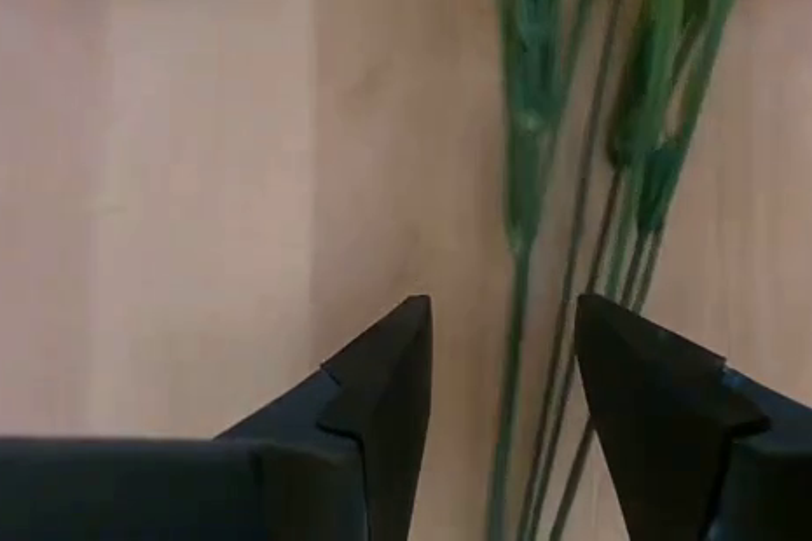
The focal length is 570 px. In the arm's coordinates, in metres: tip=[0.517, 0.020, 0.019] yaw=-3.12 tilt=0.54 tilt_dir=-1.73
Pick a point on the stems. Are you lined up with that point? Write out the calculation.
Stems: pixel (519, 294)
Where the gripper would land: (493, 332)
Gap right in the image ≈ 0.005 m
Gap up in the image ≈ 0.009 m
Image right, in the arm's axes = (cos(yaw), sin(yaw)) = (cos(-3.12), sin(-3.12)) = (-1.000, -0.022)
Image up, in the arm's axes = (-sin(yaw), cos(yaw)) = (0.022, -1.000)
Move = gap right * image right + gap up * image up = 0.005 * (-1.000, -0.022) + 0.009 * (0.022, -1.000) = (-0.005, -0.009) m
Target = tip + move = (0.517, 0.020) + (-0.005, -0.009) = (0.512, 0.011) m
Length of the move = sqrt((-0.005)^2 + (-0.009)^2) = 0.010 m
Lined up (within 0.02 m)? 0.010 < 0.02, so yes
